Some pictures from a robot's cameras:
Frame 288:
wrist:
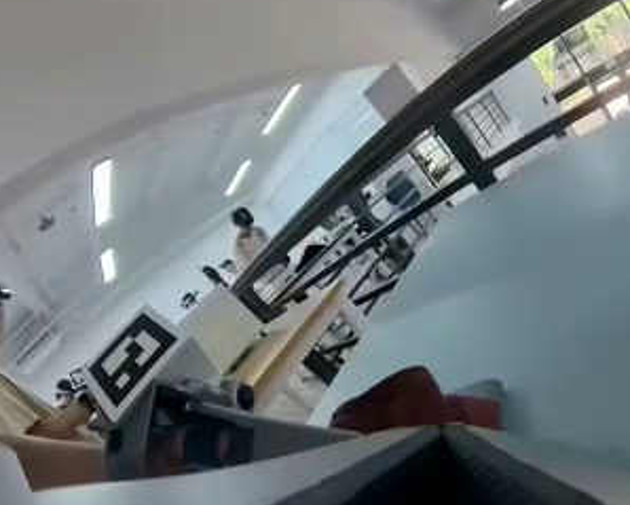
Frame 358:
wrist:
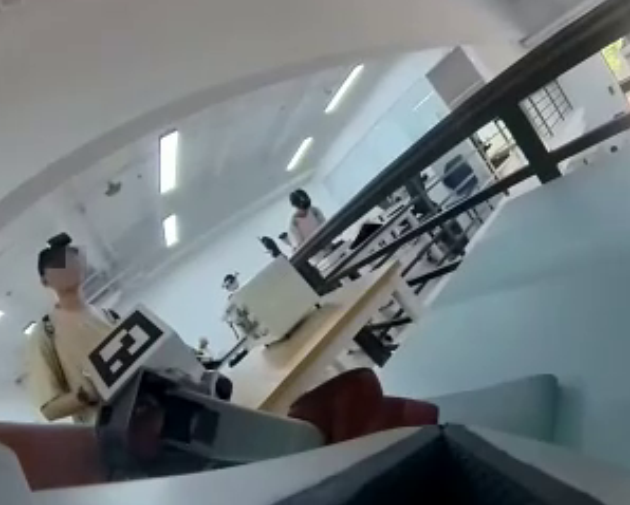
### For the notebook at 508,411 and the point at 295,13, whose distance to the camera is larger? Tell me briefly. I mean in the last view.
The point at 295,13 is further away.

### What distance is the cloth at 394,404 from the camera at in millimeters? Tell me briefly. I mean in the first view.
It's 144mm away.

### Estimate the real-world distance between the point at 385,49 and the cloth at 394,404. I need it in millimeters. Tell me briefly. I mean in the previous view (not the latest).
Best guess: 4971mm.

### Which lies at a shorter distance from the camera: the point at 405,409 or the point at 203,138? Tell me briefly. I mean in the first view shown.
The point at 405,409, by the look of it.

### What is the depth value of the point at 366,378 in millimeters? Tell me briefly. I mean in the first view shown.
The depth is 341mm.

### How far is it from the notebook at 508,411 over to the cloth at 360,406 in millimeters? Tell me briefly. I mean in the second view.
Best guess: 106mm.

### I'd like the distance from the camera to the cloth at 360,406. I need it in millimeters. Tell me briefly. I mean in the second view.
It's 166mm away.

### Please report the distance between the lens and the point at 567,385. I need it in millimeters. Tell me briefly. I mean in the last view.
About 156mm from the camera.

